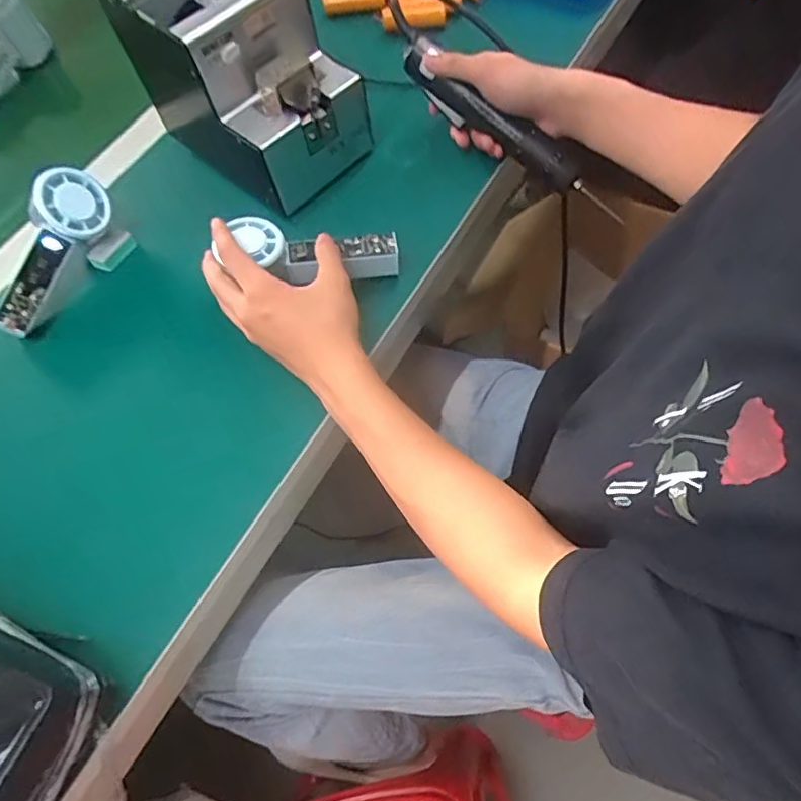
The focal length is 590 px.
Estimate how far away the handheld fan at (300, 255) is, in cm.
50.5
